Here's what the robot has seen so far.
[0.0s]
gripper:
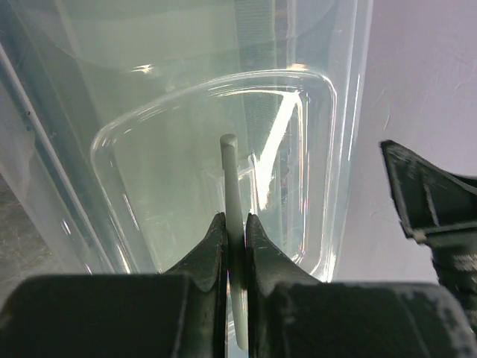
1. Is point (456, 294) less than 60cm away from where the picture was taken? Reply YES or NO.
YES
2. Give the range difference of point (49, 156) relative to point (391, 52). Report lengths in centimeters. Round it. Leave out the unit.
-38
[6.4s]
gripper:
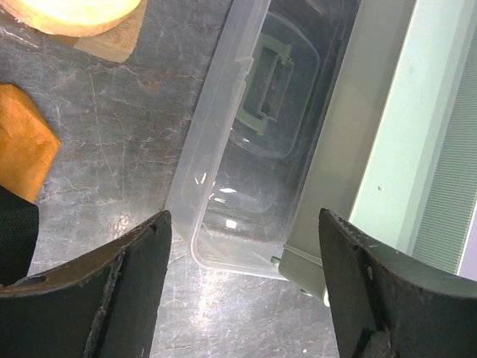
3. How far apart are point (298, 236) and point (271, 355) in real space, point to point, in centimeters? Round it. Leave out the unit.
37
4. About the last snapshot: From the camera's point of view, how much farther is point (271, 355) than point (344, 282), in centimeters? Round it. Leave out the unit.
39
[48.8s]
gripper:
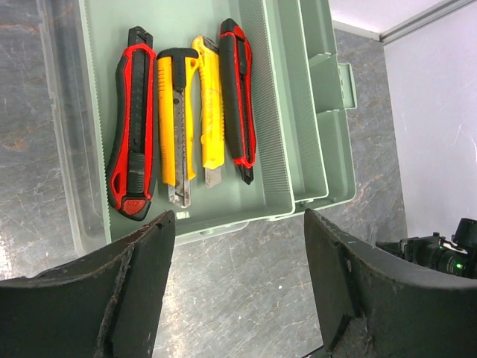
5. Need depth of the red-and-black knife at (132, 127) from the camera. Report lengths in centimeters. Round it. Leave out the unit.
24
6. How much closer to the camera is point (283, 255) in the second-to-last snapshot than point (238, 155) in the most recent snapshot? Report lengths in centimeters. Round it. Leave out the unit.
6
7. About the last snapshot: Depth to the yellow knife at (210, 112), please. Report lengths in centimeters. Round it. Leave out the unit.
27
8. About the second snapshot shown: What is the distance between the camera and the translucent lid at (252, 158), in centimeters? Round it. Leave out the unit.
43
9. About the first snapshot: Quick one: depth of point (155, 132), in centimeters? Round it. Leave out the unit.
32
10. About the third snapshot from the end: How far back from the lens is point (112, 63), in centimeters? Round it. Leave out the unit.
28
